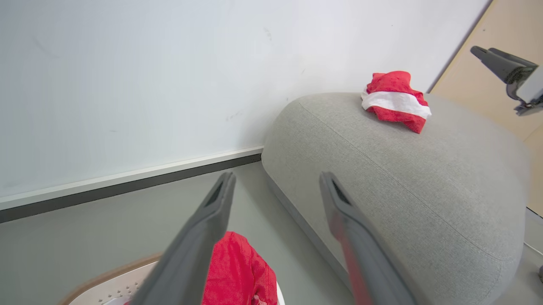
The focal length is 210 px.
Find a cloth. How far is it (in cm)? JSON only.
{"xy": [398, 105], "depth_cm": 44.1}
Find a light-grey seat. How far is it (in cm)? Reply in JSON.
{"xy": [436, 182], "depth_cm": 35.6}
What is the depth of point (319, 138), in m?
0.460
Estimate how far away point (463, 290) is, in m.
0.298
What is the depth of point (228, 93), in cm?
55.8
